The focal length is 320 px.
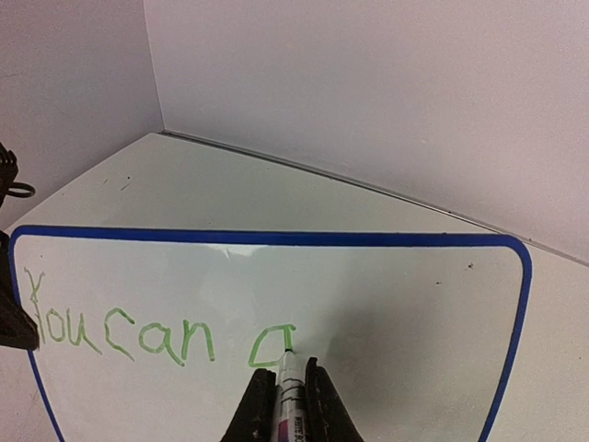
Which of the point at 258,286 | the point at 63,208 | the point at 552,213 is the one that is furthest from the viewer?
the point at 63,208

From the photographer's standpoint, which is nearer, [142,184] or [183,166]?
[142,184]

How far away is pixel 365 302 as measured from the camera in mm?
131

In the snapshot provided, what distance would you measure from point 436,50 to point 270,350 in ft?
1.383

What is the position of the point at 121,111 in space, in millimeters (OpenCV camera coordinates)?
(-377, -247, 620)

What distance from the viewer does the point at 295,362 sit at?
0.132 meters

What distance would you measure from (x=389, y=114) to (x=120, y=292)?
43.9 cm

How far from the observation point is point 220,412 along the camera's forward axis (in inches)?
5.61

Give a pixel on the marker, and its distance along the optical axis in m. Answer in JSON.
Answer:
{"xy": [290, 391], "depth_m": 0.078}

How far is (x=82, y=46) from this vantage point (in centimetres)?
47.3

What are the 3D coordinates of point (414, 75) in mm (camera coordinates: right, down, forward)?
(180, -207, 396)

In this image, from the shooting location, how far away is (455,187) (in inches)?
18.01

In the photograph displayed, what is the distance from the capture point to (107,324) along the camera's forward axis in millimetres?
145

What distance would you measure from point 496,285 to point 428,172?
384 millimetres

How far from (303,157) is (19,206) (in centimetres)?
57.4

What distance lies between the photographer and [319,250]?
0.430ft

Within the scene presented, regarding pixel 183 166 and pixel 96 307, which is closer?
pixel 96 307

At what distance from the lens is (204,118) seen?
658 mm
